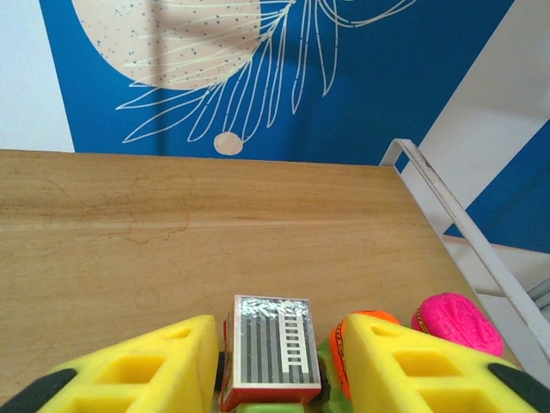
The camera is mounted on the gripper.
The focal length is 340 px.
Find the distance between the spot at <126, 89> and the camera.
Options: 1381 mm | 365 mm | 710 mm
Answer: 365 mm
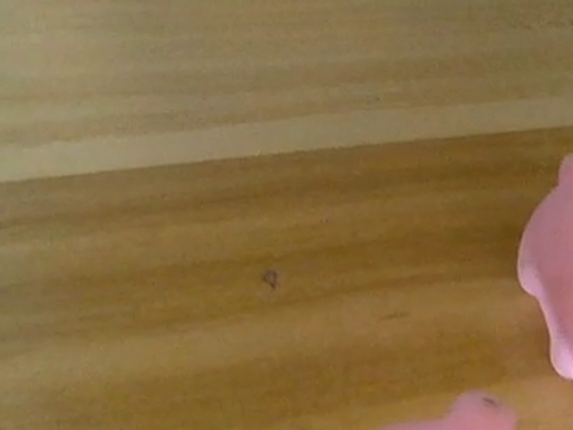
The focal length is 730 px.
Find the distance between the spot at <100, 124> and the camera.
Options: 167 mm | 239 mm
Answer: 167 mm
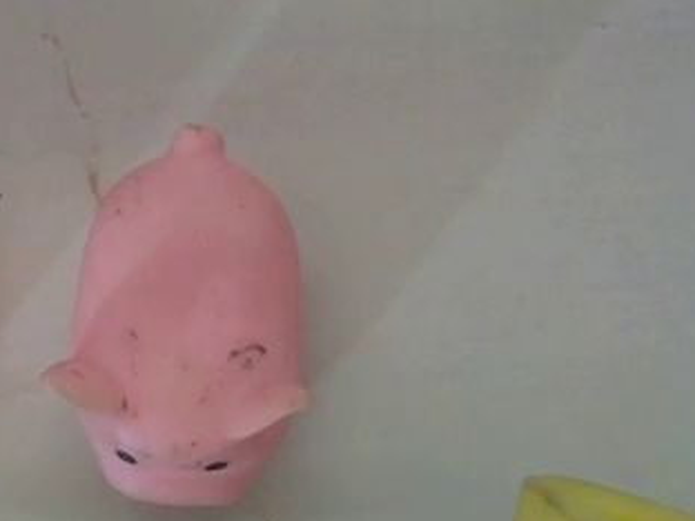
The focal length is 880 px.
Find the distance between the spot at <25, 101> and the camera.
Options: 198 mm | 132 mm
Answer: 132 mm
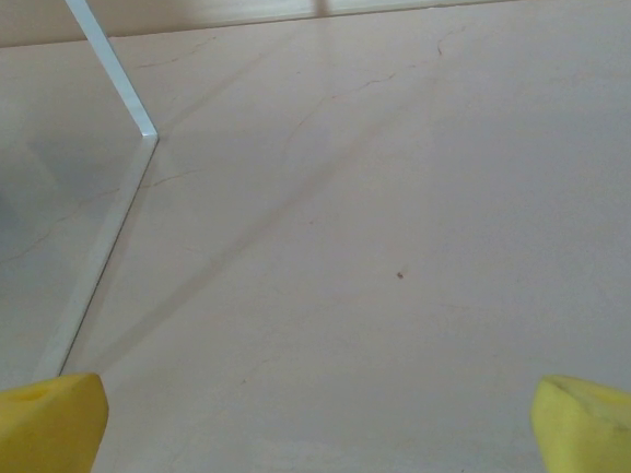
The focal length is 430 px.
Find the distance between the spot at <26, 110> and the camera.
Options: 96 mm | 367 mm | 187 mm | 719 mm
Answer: 367 mm
